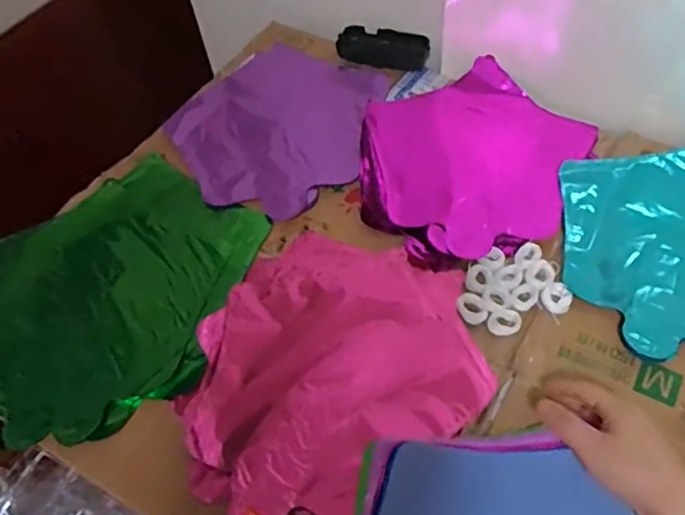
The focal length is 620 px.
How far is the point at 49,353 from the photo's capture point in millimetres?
567

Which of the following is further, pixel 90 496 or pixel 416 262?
pixel 90 496

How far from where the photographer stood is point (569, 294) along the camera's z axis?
551 millimetres

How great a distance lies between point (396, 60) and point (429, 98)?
0.088 metres

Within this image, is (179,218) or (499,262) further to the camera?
(179,218)

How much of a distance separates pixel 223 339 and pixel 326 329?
9.2cm

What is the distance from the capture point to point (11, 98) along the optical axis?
0.942 meters

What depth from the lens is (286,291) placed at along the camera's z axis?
1.905 feet

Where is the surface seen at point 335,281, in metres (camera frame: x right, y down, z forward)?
(-0.006, 0.023, 0.582)

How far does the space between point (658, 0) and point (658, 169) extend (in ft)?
0.533

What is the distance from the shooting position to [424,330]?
54.1cm

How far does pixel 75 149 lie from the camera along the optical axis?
104.3cm

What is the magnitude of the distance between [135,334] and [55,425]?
10.0 cm

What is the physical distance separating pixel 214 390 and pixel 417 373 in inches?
6.76

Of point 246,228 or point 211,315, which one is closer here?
point 211,315

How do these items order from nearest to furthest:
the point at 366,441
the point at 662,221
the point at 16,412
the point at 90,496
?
1. the point at 366,441
2. the point at 16,412
3. the point at 662,221
4. the point at 90,496

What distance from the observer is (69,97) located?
100.0 centimetres

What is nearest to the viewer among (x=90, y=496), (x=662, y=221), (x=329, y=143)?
(x=662, y=221)

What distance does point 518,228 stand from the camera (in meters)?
0.596

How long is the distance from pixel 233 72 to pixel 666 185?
50.9cm

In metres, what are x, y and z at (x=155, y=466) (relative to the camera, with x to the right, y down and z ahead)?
(-0.153, 0.171, 0.507)

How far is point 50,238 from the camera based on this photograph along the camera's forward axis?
0.638m

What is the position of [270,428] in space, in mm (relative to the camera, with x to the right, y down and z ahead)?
(-58, 138, 499)
